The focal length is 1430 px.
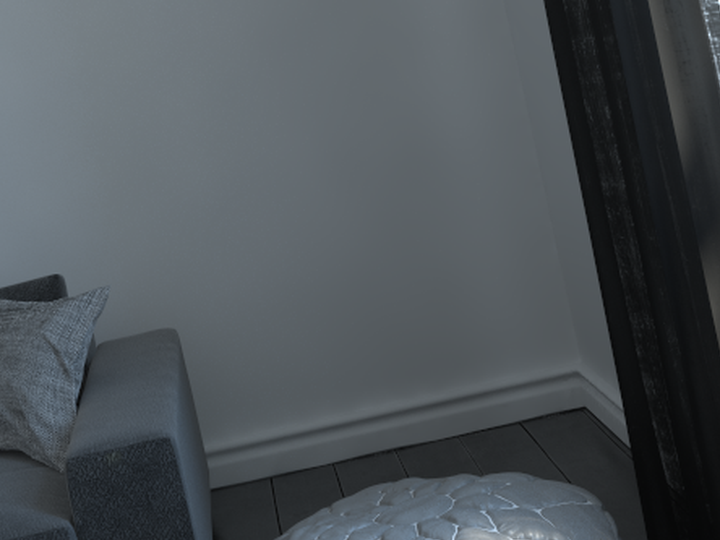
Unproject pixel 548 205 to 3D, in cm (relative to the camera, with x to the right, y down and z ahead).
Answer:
(51, -18, 401)

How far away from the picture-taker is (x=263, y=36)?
385cm

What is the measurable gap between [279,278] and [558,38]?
1423mm

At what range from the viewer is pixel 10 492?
9.83 feet

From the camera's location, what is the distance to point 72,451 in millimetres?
2829

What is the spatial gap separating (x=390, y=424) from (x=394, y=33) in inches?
42.1

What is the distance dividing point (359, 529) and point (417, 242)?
1.63 meters

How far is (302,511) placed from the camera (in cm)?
372

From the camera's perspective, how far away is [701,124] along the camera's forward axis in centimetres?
221

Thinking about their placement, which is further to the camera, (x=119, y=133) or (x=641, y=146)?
(x=119, y=133)

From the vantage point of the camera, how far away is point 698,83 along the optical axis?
2200 mm

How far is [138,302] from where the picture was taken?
12.9ft

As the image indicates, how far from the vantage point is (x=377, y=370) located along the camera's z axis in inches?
159

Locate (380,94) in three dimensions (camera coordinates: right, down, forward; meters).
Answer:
(0.06, -0.48, 3.92)

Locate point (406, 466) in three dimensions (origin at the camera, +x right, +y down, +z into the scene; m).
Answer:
(0.11, 0.50, 3.91)

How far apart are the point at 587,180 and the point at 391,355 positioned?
1.33 m

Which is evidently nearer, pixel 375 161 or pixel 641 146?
pixel 641 146

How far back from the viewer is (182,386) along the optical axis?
3.43m

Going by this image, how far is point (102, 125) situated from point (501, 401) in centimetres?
133

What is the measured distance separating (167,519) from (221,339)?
3.84ft

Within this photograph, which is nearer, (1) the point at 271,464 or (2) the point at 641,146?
(2) the point at 641,146
